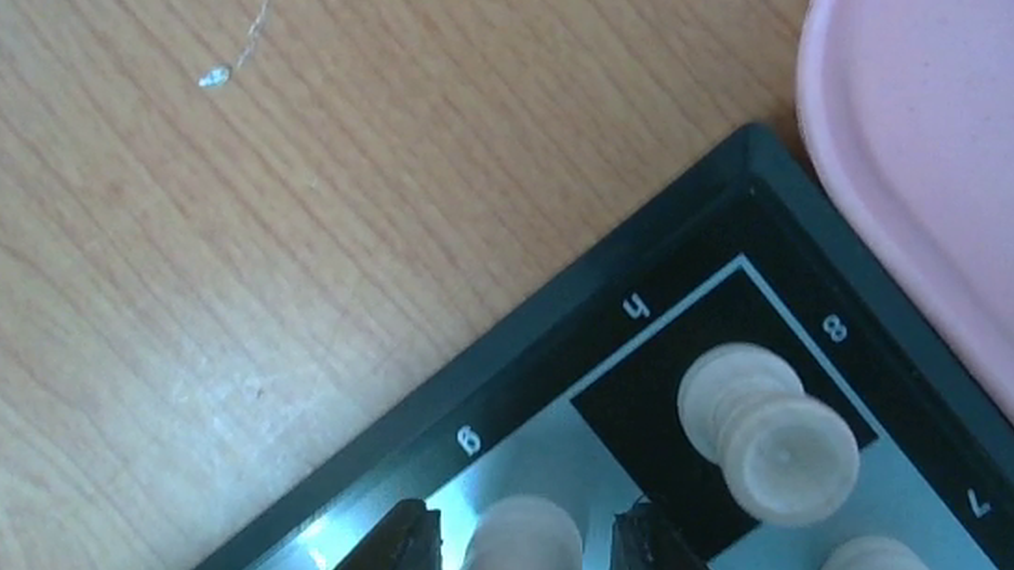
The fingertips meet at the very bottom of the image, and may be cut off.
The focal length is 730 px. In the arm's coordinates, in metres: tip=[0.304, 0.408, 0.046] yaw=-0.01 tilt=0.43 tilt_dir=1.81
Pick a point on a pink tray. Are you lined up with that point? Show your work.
Pink tray: at (959, 54)
Spot straight below the gripper: (531, 544)
Offset right in the image ≈ 0.063 m
Offset up in the image ≈ 0.069 m
Image right, in the arm's axes = (cos(yaw), sin(yaw)) = (cos(-0.01), sin(-0.01)) = (1.000, -0.010)
Image up, in the arm's axes = (-sin(yaw), cos(yaw)) = (0.010, 1.000)
Move = offset right · image right + offset up · image up = 0.063 · (1.000, -0.010) + 0.069 · (0.010, 1.000) = (0.064, 0.068) m
Goal = tip + move = (0.304, 0.408) + (0.064, 0.068) = (0.368, 0.476) m
Distance to move = √(0.064² + 0.068²) = 0.093 m
Lined up (within 0.02 m)? 0.093 ≥ 0.02, so no
